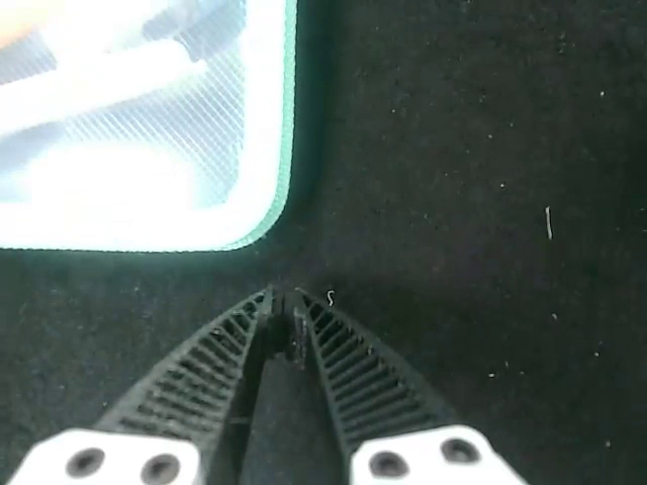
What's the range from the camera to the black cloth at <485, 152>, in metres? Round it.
0.15m
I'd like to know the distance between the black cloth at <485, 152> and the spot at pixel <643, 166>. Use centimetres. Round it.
5cm
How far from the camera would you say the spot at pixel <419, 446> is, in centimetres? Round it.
8cm
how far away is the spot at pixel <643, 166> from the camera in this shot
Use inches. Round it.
6in
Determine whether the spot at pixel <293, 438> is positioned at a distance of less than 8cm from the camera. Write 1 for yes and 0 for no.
0
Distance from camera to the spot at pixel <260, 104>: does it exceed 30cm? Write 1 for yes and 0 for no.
0
